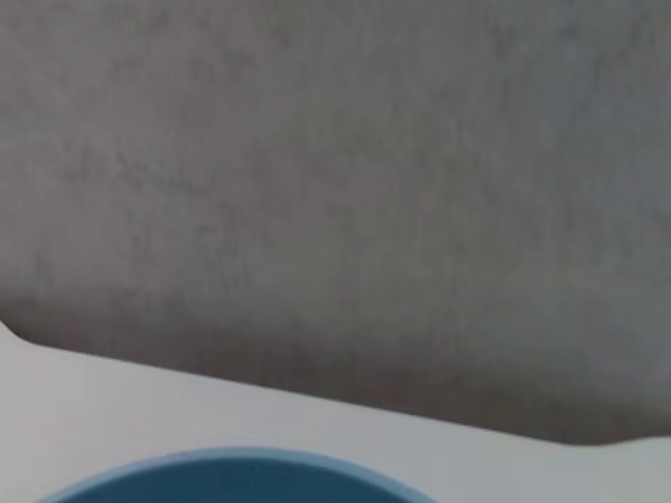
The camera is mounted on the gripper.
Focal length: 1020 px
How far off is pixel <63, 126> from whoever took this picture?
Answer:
561 mm from the camera.
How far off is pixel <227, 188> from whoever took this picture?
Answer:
545 mm from the camera.
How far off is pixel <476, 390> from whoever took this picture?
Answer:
553 mm from the camera.
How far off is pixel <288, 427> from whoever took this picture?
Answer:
522 mm from the camera.
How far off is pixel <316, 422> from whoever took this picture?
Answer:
525 mm from the camera.
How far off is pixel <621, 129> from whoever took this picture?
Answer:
462 mm from the camera.
